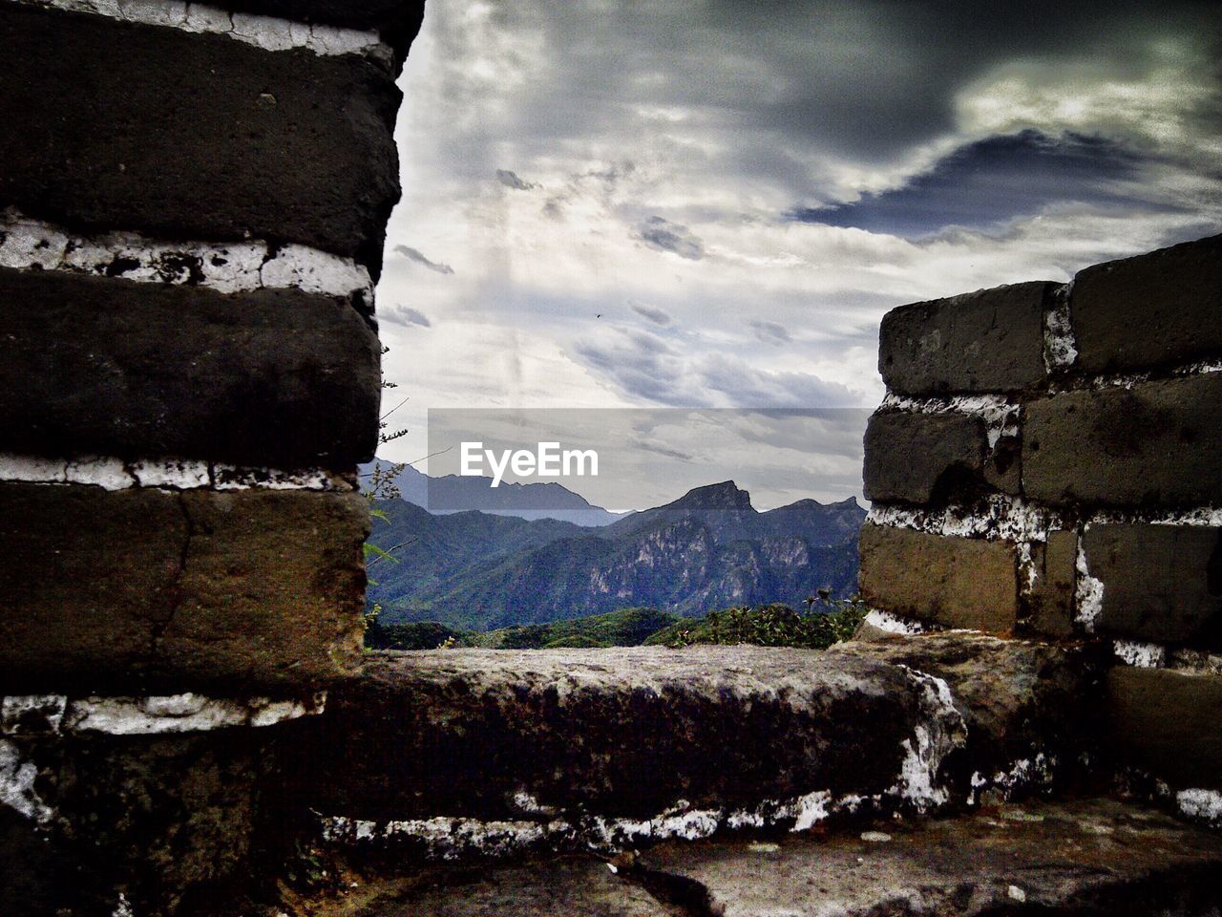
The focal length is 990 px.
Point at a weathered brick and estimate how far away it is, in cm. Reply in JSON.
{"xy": [967, 341], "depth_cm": 103.1}
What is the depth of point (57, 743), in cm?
65.0
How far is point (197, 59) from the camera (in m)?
0.686
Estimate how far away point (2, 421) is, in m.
0.649
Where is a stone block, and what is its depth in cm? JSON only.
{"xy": [605, 734], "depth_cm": 76.3}
